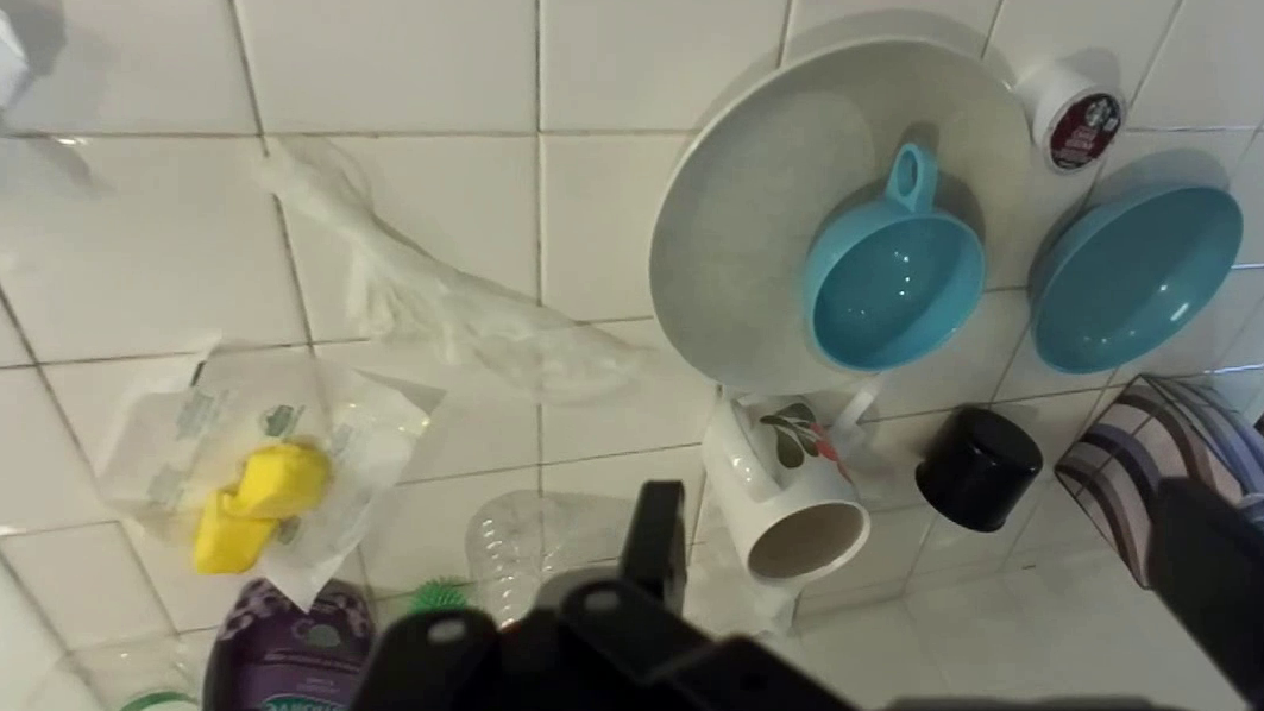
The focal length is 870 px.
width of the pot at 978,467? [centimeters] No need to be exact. 8
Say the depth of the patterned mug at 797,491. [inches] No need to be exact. 20
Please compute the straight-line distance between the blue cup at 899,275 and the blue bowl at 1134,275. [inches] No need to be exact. 7
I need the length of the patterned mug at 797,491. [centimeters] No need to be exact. 13
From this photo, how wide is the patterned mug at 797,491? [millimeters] 78
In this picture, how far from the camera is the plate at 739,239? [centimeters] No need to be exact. 47
